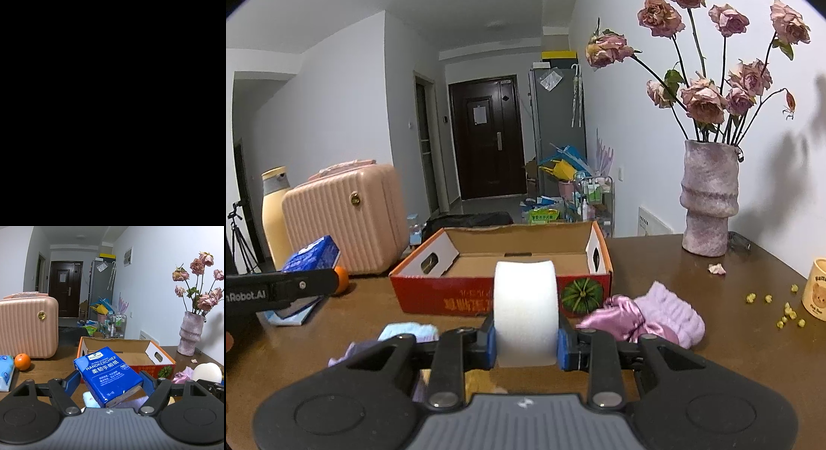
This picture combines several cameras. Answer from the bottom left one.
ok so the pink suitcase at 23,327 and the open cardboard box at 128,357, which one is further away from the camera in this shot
The open cardboard box.

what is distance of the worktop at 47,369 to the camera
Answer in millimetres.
Approx. 408 mm.

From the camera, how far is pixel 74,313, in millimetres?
Approx. 4631 mm.

